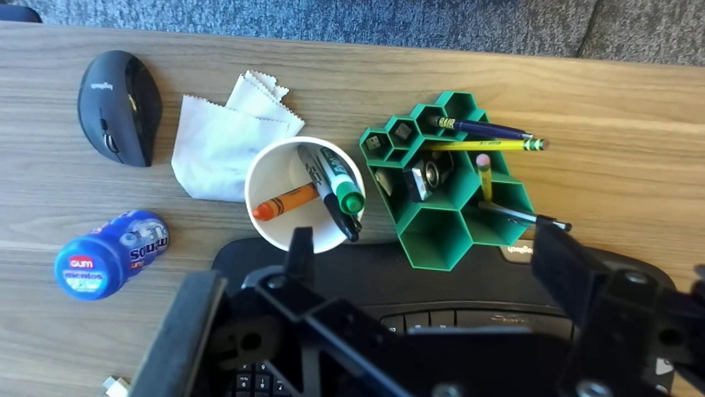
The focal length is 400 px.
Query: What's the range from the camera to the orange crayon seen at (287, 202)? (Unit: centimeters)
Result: 31.9 cm.
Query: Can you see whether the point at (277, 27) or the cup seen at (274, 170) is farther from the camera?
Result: The point at (277, 27).
